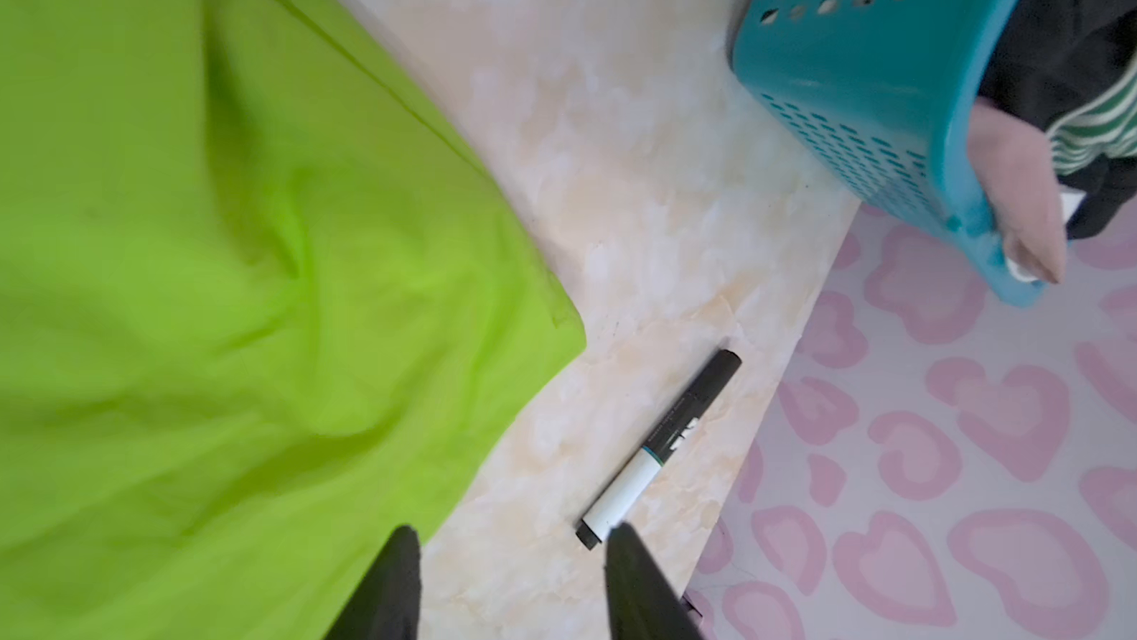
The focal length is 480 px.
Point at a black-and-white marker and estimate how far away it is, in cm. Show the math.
Location: (662, 443)
Endpoints: (582, 542), (735, 354)
Size in the image = √((735 − 582)² + (542 − 354)²) = 242 px
Actual size ≈ 14.5 cm
Distance from the camera = focal length × actual size ÷ size in the image = 480 × 14.5 ÷ 242 = 28.8 cm
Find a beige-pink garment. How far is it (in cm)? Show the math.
Location: (1011, 196)
Endpoints: (992, 106), (1059, 281)
Size in the image = √((1059 − 992)² + (281 − 106)²) = 187 px
Actual size ≈ 6.9 cm
Distance from the camera = focal length × actual size ÷ size in the image = 480 × 6.9 ÷ 187 = 17.7 cm
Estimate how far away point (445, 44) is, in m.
0.156
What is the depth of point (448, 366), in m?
0.185
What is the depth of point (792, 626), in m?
0.434
